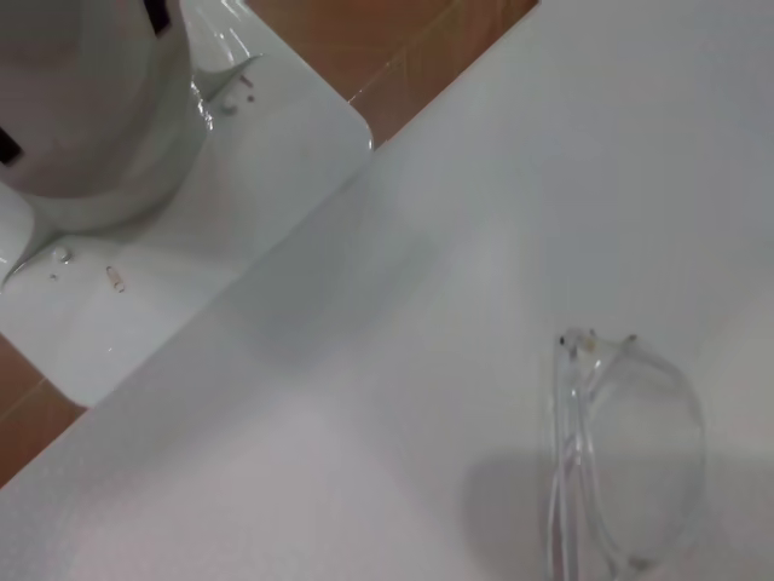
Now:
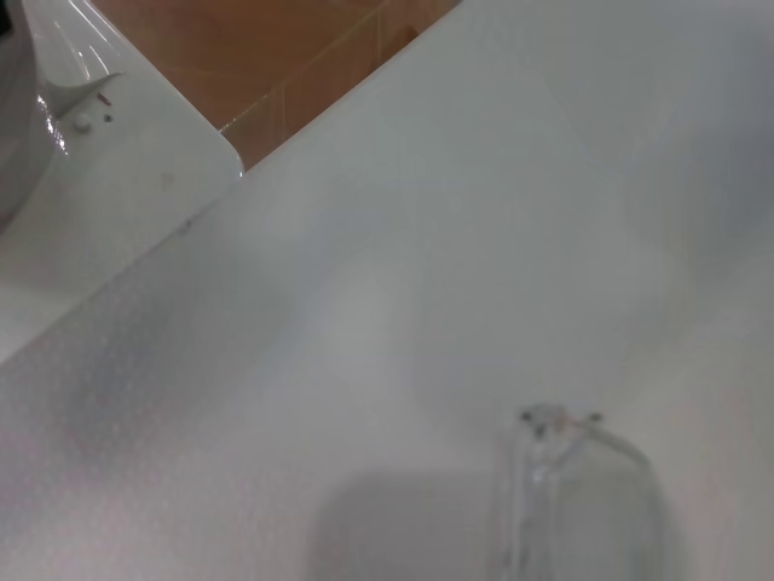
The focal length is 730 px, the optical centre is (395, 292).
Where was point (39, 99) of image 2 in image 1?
[192, 86]
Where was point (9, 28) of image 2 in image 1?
[164, 23]
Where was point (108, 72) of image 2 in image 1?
[249, 54]
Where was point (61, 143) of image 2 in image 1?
[210, 124]
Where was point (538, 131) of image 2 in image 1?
[651, 83]
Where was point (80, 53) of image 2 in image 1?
[221, 36]
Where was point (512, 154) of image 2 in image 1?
[626, 107]
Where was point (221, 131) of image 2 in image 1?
[350, 101]
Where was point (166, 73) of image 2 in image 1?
[296, 50]
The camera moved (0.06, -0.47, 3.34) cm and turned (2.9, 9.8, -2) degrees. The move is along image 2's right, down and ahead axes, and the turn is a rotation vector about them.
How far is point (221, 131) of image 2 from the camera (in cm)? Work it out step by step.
Match in image 1: (350, 101)
Lens distortion: small
With the camera's turn undone = (350, 101) rotated by (-2.9, -9.8, 2) degrees = (230, 132)
Shift in x = 230 - 221 = 9 px, too small to triangulate
Depth ≈ 94.9 cm
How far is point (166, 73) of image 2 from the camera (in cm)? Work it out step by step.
Match in image 1: (296, 50)
Lens distortion: small
With the camera's turn undone = (296, 50) rotated by (-2.9, -9.8, 2) degrees = (175, 77)
Shift in x = 175 - 166 = 9 px, too small to triangulate
Depth ≈ 93.8 cm
